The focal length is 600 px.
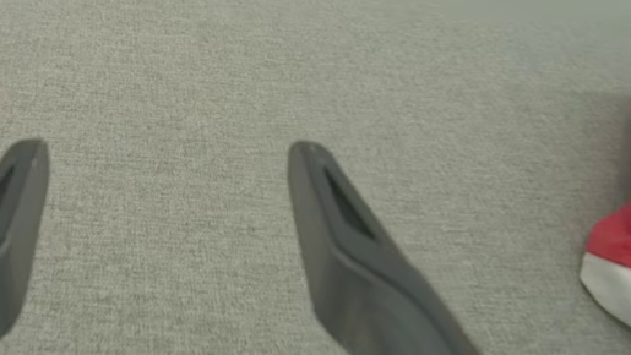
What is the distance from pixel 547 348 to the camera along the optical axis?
0.227 m

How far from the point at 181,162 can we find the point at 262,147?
0.123 feet

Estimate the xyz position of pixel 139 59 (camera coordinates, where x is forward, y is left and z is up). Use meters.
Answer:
(0.277, 0.083, 0.058)

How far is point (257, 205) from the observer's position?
0.230 meters

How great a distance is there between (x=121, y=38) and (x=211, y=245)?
0.136 m

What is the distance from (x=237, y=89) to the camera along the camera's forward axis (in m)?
0.280

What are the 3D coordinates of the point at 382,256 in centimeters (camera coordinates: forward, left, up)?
(8.4, -0.8, -1.0)

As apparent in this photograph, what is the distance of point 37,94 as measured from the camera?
236 millimetres

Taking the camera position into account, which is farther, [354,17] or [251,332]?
[354,17]

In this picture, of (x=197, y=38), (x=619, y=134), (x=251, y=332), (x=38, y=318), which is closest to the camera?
(x=38, y=318)

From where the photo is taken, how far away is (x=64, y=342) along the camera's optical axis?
0.552ft

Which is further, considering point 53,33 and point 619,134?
point 619,134

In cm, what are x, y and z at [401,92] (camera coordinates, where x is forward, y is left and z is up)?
(31.8, -4.2, 4.4)

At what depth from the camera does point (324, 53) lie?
32.8 centimetres

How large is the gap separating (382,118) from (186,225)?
12.2 centimetres

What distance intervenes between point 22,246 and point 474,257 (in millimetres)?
195

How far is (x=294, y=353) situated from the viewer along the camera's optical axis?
193 millimetres

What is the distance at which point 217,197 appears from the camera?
0.742ft

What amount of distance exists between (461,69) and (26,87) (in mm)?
234

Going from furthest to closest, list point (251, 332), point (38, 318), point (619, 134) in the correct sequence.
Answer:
point (619, 134) → point (251, 332) → point (38, 318)

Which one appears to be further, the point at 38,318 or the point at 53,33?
the point at 53,33

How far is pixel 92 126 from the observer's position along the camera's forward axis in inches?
9.13
